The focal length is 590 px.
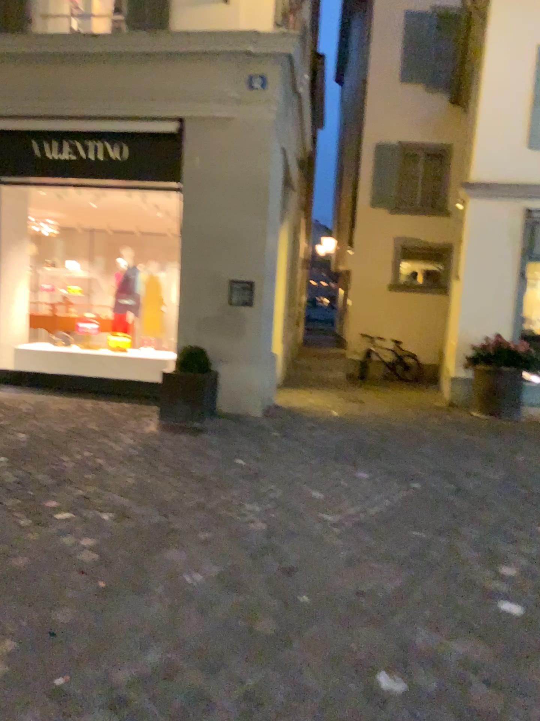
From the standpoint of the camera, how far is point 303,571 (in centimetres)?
274

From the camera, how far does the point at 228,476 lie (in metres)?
4.10

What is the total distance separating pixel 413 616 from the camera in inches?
95.1

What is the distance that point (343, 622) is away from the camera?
7.69 feet

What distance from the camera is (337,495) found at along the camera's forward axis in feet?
12.6

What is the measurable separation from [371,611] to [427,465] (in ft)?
8.19

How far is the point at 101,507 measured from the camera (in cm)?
340

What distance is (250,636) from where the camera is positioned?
2.22m

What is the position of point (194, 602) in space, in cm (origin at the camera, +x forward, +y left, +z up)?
(243, 31, -103)

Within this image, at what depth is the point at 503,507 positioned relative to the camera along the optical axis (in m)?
3.88

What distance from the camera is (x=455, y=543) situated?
3.18 meters

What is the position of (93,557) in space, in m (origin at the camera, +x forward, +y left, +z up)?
(2.78, 0.83, -0.96)

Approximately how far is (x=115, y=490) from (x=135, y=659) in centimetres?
172

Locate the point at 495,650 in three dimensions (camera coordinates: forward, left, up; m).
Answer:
(2.21, -0.85, -1.12)

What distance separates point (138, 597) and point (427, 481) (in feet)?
8.25
